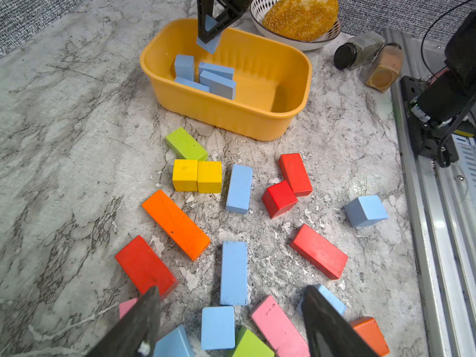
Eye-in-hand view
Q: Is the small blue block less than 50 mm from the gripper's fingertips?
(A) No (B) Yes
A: A
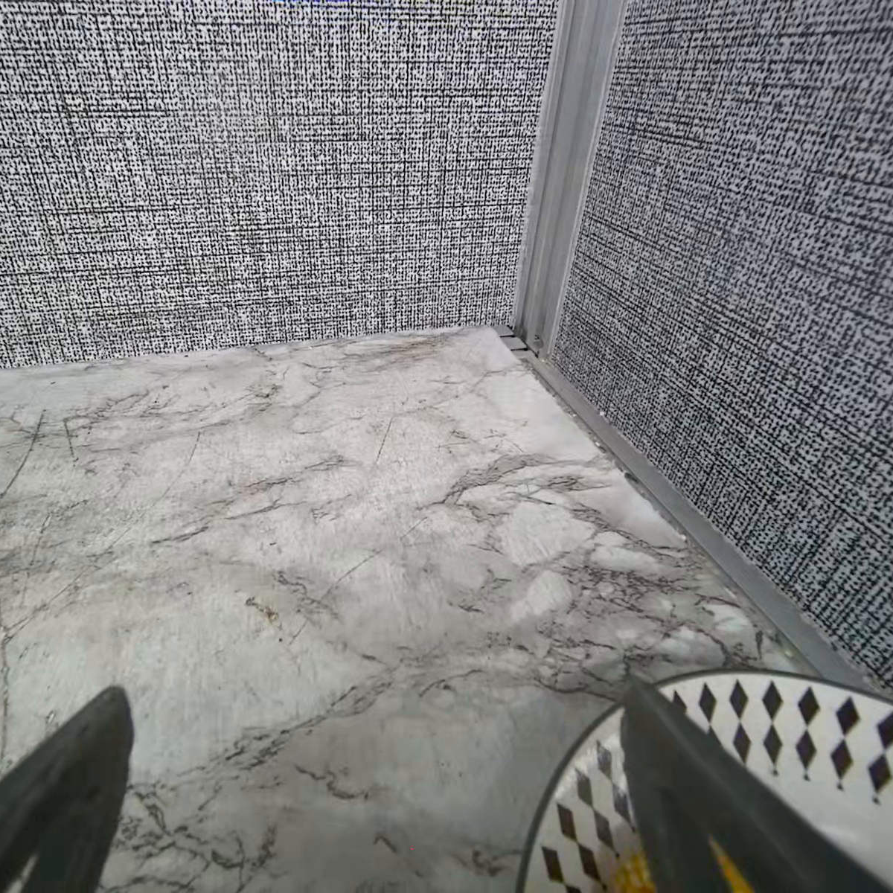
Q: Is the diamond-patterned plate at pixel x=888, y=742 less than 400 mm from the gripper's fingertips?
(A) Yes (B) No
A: A
